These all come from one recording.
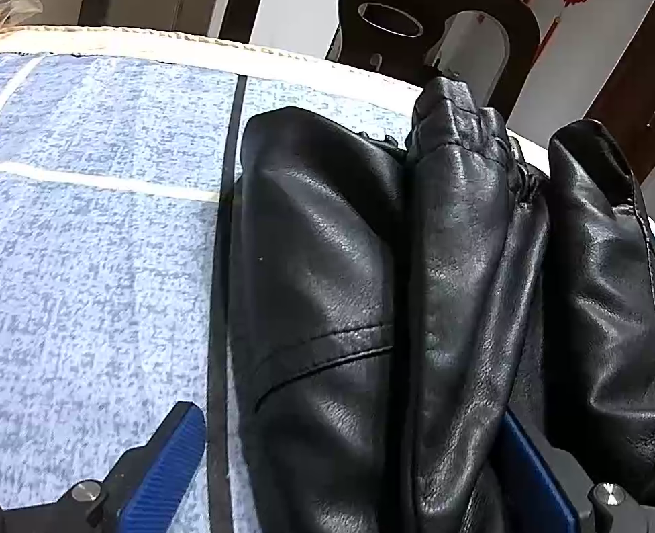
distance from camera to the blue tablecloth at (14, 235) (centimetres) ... 13.6
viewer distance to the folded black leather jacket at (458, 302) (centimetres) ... 10.1
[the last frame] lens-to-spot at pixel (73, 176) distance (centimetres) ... 17.0
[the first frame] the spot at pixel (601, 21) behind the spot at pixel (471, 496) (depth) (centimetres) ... 156.3
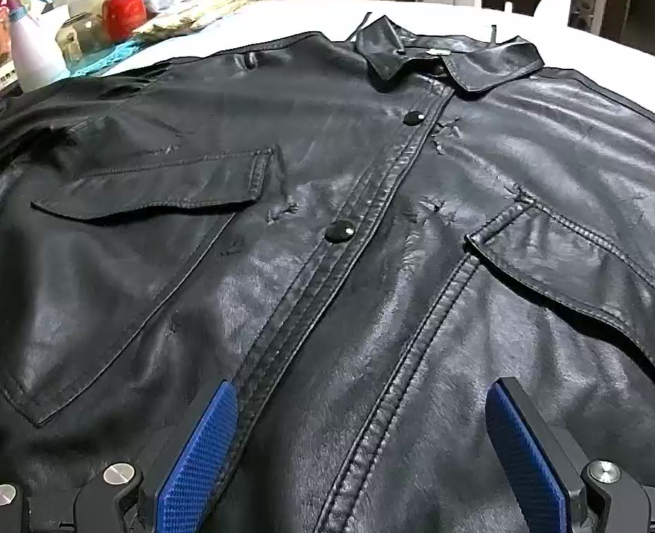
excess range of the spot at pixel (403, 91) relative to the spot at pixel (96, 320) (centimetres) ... 14.5
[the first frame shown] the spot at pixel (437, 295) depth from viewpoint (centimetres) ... 10.2
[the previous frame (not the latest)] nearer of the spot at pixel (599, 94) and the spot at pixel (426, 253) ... spot at pixel (426, 253)
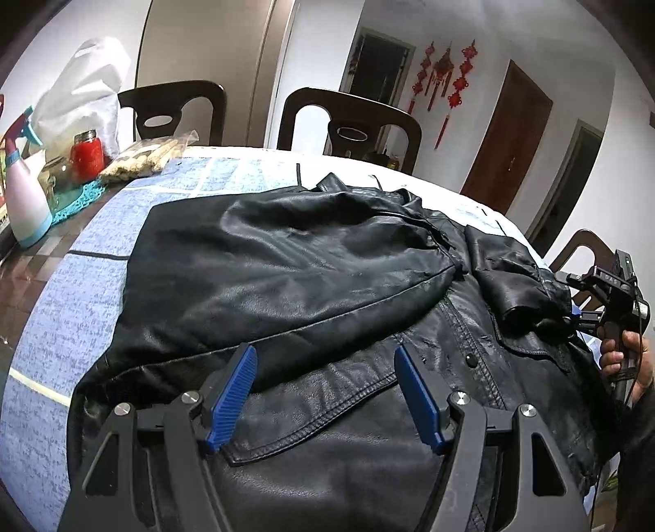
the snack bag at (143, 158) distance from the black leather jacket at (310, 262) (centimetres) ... 39.0
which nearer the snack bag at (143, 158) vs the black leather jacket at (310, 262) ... black leather jacket
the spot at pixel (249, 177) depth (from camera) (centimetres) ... 37.3
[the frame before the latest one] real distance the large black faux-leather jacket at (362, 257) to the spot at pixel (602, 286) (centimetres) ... 11.5
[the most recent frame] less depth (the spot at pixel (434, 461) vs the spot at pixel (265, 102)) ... spot at pixel (434, 461)
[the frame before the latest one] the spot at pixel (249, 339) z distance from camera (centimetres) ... 17.6
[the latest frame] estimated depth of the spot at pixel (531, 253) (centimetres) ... 45.3
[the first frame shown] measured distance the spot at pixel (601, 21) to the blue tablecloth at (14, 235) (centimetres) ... 263.8
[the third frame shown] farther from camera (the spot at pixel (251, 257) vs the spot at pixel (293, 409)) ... spot at pixel (251, 257)
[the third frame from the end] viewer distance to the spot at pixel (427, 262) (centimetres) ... 10.6
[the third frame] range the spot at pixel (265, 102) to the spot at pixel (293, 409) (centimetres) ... 104.8
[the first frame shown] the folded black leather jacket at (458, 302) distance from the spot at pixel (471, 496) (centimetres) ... 4.9
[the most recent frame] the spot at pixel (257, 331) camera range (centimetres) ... 15.2
